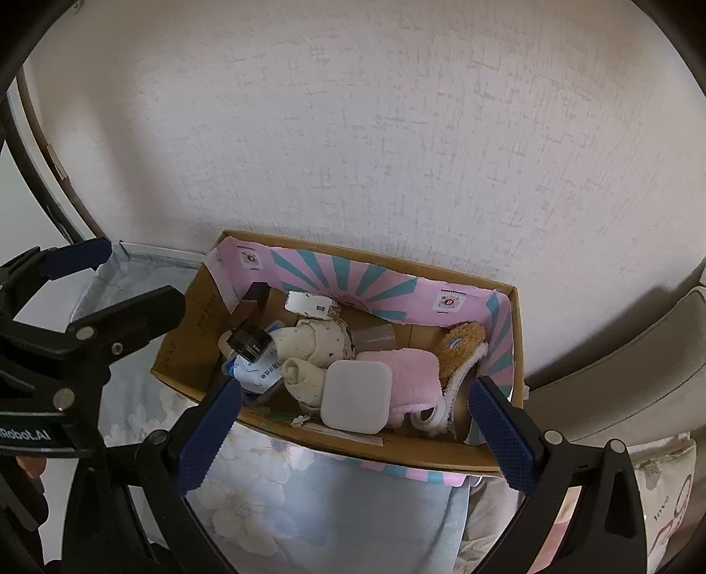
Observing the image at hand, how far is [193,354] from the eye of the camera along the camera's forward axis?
262mm

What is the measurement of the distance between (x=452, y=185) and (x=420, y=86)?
3.19 inches

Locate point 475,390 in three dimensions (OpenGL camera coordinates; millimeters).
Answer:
(51, -38, -98)

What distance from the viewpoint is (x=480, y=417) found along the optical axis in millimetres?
90

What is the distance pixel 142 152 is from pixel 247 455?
38.2 centimetres

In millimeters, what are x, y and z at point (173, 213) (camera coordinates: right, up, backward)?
(-244, 116, -304)

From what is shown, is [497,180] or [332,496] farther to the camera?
[332,496]

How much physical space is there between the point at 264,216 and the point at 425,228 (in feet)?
0.535

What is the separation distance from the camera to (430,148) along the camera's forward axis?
6.48 inches

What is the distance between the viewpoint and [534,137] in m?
0.129

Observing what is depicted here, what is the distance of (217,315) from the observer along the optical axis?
0.963 ft

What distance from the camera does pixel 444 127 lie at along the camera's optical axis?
0.148 m

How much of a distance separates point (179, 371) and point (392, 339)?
0.779 ft

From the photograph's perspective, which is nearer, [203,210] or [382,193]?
[382,193]

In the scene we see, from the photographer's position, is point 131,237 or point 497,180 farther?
point 131,237

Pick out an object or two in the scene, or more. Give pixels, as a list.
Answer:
- pink fluffy cloth [412,371]
- brown plush slipper [462,346]

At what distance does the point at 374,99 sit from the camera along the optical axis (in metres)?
0.144

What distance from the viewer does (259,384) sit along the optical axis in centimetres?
24.8
